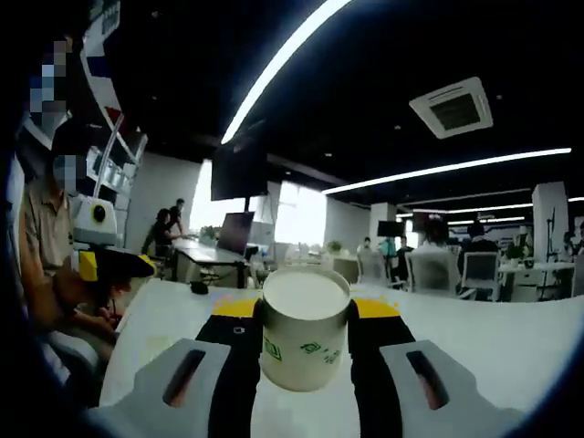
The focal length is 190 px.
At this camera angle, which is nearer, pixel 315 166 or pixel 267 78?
pixel 267 78

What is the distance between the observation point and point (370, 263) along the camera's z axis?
2.068m

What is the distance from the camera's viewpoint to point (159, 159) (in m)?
3.888

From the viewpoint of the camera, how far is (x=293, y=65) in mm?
1791

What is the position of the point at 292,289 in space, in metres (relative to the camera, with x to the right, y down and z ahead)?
(-0.006, 0.043, 0.101)

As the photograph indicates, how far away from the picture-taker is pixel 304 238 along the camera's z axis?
5758mm

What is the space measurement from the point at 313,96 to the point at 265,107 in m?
0.814

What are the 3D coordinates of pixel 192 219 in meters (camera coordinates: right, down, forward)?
(-2.807, 0.173, 4.351)

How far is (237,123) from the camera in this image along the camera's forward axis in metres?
2.698

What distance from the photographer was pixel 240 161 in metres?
0.980

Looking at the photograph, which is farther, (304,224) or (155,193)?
(304,224)

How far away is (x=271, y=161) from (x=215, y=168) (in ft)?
11.105

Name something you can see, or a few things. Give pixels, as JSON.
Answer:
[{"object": "table", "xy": [511, 348]}]

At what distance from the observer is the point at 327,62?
65.93 inches

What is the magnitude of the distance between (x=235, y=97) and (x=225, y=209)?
3052 mm

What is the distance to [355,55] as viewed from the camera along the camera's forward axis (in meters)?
1.489

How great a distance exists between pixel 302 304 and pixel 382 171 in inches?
181.94
